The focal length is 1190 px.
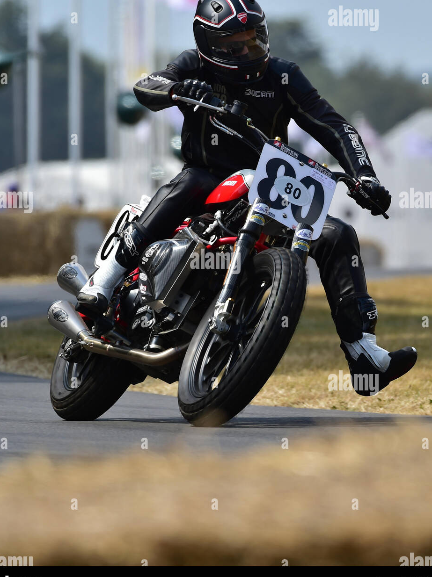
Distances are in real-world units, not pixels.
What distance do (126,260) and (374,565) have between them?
10.3 ft

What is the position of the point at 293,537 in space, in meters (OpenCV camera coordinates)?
(0.18, 0.57, 2.70)

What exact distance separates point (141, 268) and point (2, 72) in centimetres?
1417

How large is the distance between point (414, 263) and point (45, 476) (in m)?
42.6

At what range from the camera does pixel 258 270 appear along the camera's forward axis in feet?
16.4

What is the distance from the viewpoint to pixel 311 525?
2.77 metres

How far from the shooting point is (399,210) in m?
46.6

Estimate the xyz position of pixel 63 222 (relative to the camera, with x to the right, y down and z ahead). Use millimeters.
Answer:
(-3448, -1497, 26835)

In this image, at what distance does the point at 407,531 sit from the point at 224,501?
0.52 m

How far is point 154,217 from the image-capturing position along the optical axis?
548 cm

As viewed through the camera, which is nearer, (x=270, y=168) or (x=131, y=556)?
(x=131, y=556)

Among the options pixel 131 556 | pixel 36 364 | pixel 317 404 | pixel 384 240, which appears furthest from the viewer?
pixel 384 240

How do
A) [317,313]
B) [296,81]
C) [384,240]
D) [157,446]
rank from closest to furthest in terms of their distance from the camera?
[157,446] < [296,81] < [317,313] < [384,240]

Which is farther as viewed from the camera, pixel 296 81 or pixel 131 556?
pixel 296 81

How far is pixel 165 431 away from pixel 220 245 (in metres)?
0.85

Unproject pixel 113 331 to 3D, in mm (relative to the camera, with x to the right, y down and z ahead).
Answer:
(-476, 199, 5512)

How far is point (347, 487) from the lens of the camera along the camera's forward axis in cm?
318

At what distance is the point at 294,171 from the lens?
201 inches

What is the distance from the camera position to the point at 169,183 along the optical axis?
544 centimetres

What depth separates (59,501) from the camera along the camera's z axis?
10.2 ft

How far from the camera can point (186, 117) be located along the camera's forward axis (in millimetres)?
5551

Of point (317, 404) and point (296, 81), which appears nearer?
point (296, 81)
